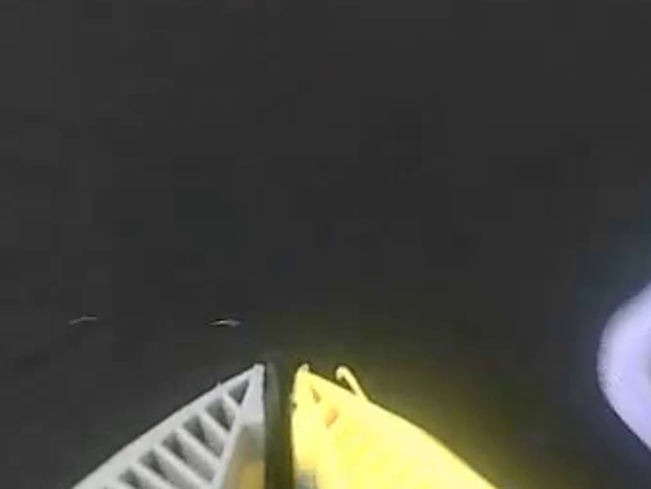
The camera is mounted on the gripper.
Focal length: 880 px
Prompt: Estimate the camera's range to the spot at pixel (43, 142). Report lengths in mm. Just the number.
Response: 336

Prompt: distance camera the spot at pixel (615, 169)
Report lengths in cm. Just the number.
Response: 29.5

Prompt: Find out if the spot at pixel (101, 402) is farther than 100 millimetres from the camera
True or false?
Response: True.

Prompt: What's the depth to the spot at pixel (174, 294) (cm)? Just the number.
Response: 28.9

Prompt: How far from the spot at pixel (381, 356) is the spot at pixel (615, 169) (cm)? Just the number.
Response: 10.5

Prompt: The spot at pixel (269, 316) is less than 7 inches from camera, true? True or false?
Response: False.

